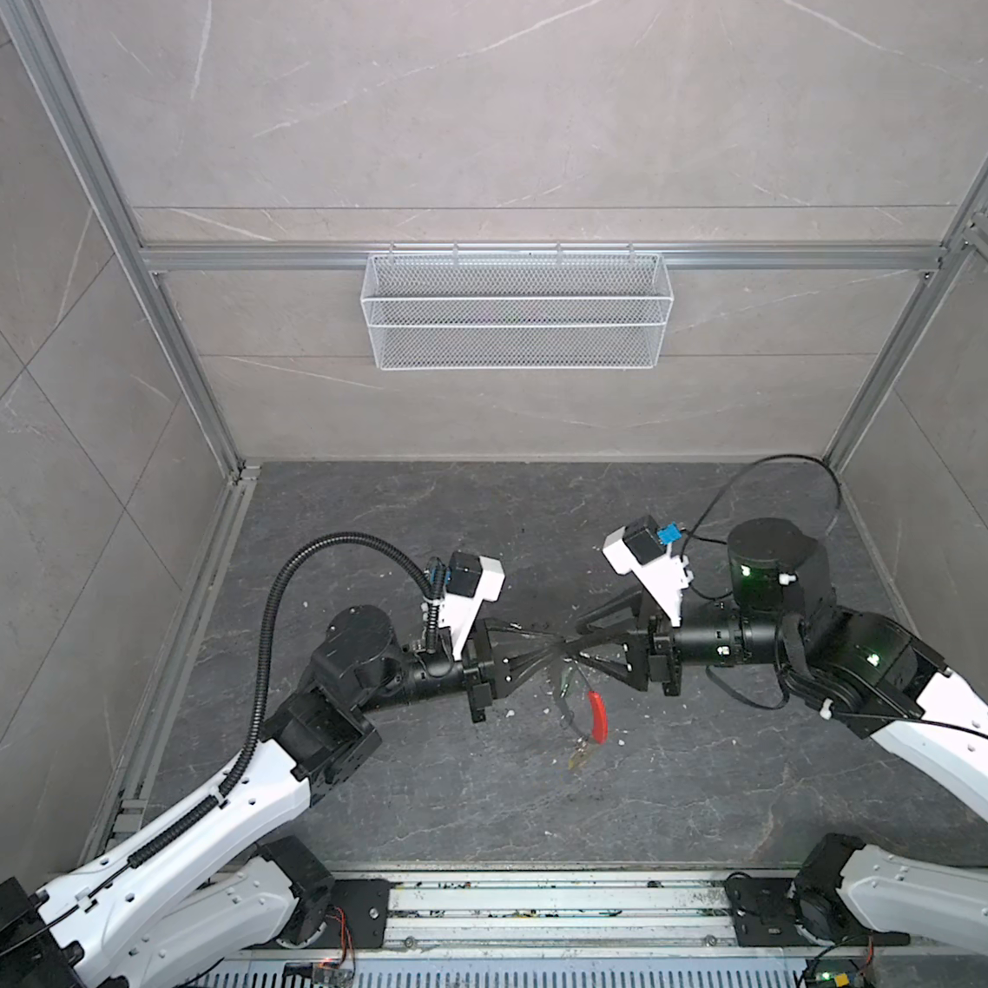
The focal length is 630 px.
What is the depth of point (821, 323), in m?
1.038
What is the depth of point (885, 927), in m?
0.612
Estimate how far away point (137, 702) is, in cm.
97.6
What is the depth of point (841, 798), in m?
0.838
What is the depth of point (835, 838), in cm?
69.0
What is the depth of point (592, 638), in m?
0.568
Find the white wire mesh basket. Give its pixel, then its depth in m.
(412, 303), 0.919 m
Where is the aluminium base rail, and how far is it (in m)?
(563, 912), 0.767 m
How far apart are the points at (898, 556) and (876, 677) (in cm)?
77.6
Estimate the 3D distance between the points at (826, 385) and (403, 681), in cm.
94.8
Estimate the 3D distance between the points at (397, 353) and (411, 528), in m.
0.312
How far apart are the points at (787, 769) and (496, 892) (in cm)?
42.1
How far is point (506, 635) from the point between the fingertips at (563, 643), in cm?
6.3
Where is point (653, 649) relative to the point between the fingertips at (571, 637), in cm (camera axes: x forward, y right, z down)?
-7.9, 6.0, -0.5
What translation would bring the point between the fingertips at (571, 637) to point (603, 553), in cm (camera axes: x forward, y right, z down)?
-6.2, 2.1, -8.5
